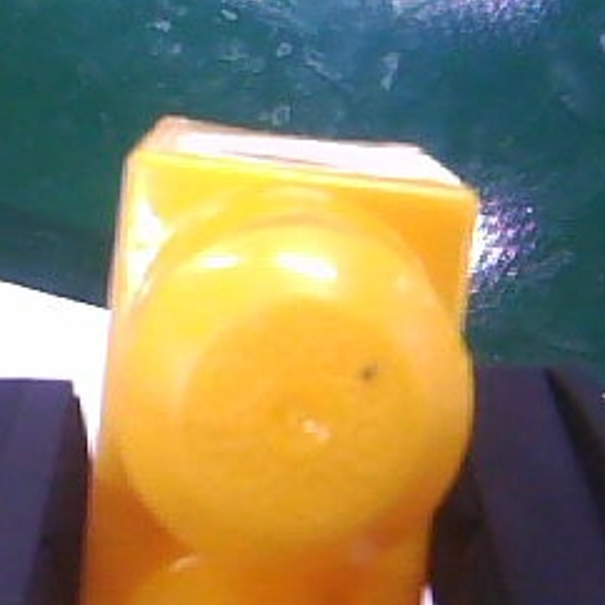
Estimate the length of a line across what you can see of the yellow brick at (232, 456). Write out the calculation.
Physical size: about 2.9 cm
Endpoints: (98, 442), (453, 481)
Size in the image = sqrt((453 - 98)^2 + (481 - 442)^2) = 357 px
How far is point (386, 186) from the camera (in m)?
0.11
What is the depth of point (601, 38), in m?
0.36
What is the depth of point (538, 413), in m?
0.11
